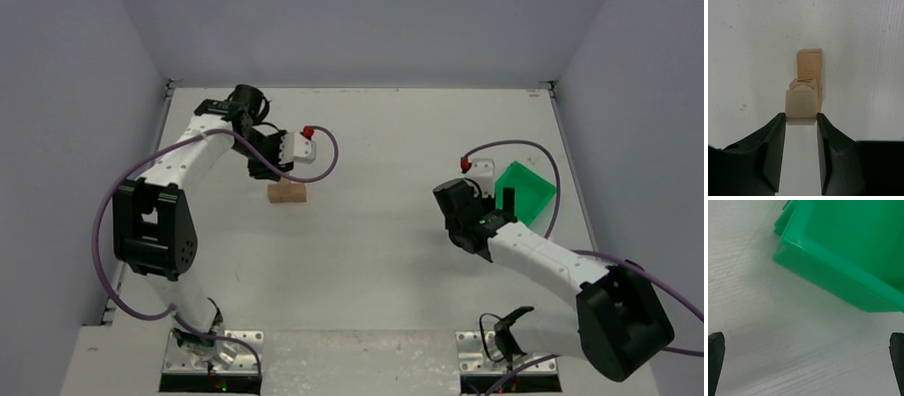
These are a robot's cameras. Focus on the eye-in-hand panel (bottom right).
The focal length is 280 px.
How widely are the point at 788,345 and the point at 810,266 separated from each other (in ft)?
0.228

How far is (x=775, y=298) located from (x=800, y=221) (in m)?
0.084

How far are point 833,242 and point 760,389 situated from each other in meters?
0.137

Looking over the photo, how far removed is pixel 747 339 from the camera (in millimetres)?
217

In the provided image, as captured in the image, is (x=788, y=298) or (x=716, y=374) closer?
(x=716, y=374)

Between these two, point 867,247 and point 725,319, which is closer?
point 725,319

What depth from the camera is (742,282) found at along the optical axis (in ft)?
0.718

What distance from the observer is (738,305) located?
0.217 metres

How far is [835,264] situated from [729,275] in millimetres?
92

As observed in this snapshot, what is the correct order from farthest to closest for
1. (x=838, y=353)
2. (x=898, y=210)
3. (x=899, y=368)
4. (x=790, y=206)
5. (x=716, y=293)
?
(x=898, y=210) > (x=838, y=353) > (x=716, y=293) > (x=790, y=206) > (x=899, y=368)

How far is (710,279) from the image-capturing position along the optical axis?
0.211 m

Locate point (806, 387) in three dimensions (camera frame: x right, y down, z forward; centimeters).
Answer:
(0.1, 7.4, 23.0)

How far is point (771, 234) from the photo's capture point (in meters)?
0.229

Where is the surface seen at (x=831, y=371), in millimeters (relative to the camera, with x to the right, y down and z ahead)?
(22, 63, 239)

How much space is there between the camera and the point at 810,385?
0.759ft

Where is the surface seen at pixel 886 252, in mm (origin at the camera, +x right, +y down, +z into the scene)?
(76, -43, 263)

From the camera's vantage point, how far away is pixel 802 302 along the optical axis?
0.234 m

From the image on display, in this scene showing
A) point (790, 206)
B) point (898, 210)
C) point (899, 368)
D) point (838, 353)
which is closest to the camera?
point (899, 368)

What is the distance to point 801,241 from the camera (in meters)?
0.157

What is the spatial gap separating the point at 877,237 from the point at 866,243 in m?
0.013

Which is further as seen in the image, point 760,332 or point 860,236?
point 860,236

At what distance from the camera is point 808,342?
0.234 m

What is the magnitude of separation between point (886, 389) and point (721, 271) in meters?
0.178
